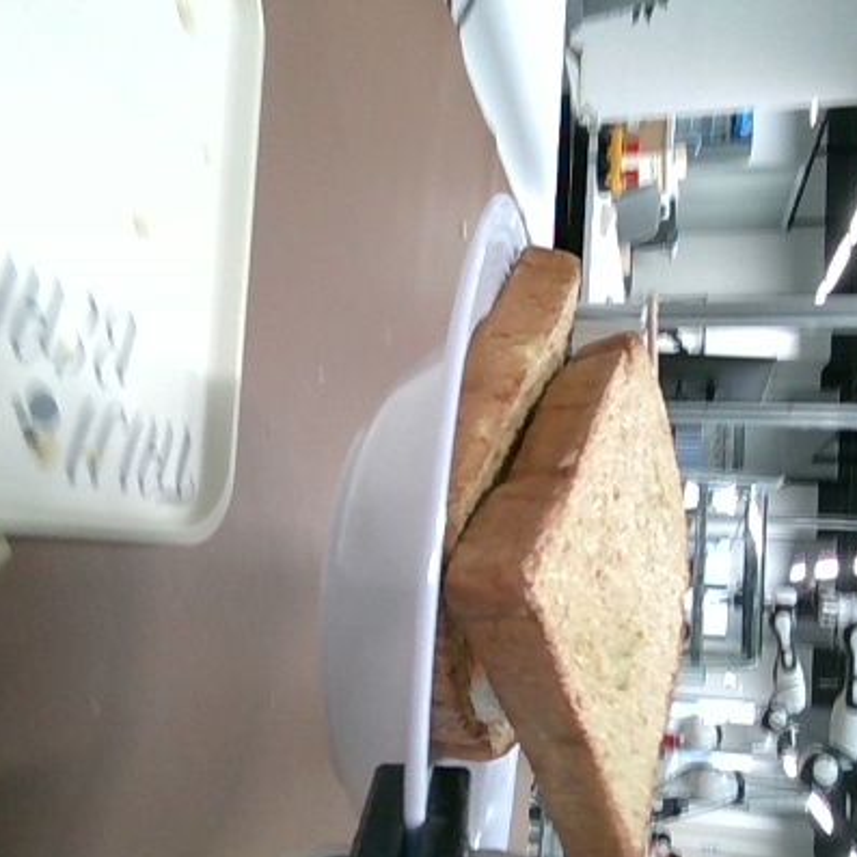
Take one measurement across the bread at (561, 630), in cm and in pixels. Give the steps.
Actual span ≈ 12.5 cm
Edge pixels: (544, 803), (591, 346)
Span in the image = √((591 − 544)² + (803 − 346)²) = 459 px
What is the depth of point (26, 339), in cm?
26.7
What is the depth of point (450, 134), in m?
0.747
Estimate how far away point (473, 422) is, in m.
0.199
